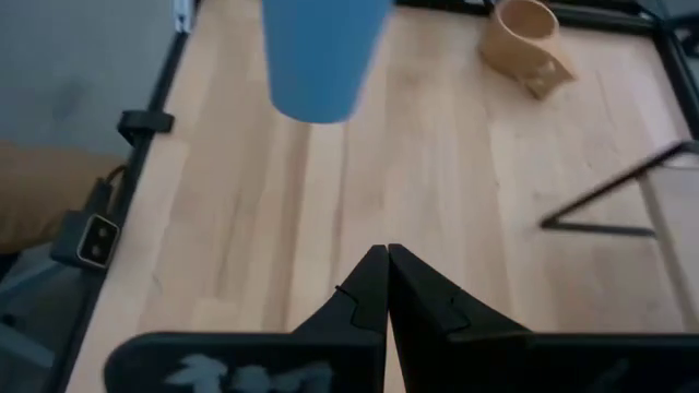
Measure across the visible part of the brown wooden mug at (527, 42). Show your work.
True size ≈ 13.3 cm
Edges: (490, 18), (575, 74)
Size in pixels = √((575 - 490)² + (74 - 18)²) = 102 px
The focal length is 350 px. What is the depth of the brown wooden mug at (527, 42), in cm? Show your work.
Distance = focal length × true size / size in pixels = 350 × 13.3 / 102 = 45.6 cm
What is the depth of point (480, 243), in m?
0.402
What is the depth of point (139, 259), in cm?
36.0
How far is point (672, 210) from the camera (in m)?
0.271
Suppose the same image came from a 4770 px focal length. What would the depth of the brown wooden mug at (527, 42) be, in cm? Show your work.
Distance = focal length × true size / size in pixels = 4770 × 13.3 / 102 = 622.0 cm
